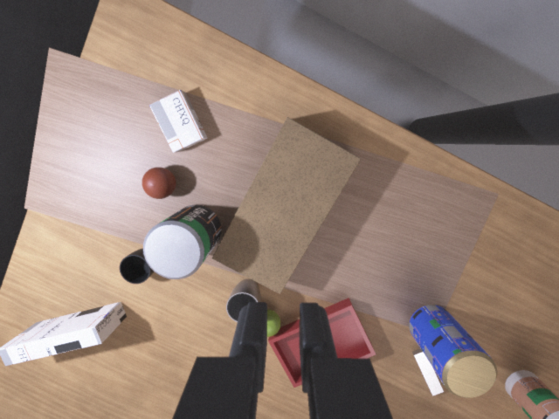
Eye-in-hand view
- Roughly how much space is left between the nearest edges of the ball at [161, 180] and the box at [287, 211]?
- 0.09 m
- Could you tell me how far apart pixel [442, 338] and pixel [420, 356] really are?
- 0.11 m
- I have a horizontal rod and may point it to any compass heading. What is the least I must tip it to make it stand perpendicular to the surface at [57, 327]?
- 0°
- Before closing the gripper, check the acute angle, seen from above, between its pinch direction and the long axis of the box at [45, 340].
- 15°
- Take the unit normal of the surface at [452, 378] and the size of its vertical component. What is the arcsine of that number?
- 90°
